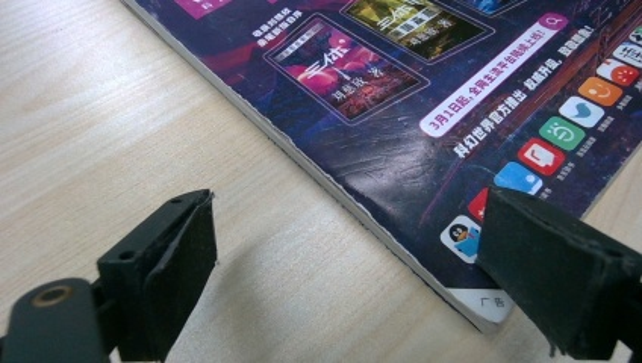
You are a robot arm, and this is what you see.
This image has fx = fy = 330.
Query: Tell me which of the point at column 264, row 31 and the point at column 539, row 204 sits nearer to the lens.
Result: point at column 539, row 204
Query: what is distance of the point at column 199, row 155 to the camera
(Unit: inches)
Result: 5.2
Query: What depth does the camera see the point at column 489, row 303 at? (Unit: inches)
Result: 3.6
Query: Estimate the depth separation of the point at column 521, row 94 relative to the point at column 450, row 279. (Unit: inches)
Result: 1.4
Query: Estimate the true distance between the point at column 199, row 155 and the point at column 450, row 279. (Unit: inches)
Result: 4.0
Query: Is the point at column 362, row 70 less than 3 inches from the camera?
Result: no
